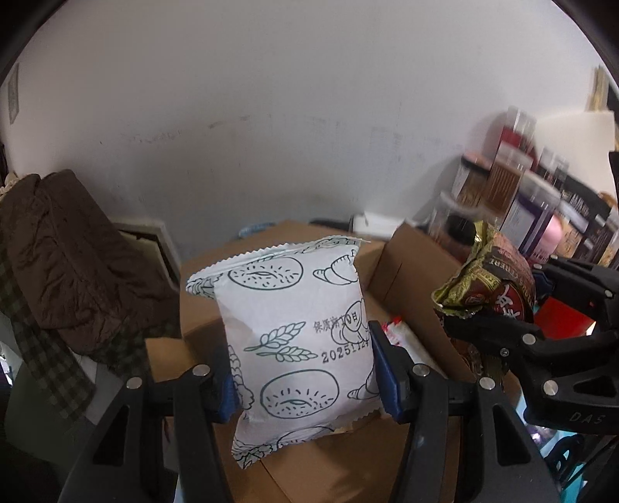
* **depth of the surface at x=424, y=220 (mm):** 407
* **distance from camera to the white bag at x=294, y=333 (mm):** 75
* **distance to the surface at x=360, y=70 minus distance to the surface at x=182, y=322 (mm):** 90
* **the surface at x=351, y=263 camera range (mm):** 99
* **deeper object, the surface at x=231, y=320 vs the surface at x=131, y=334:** surface at x=131, y=334
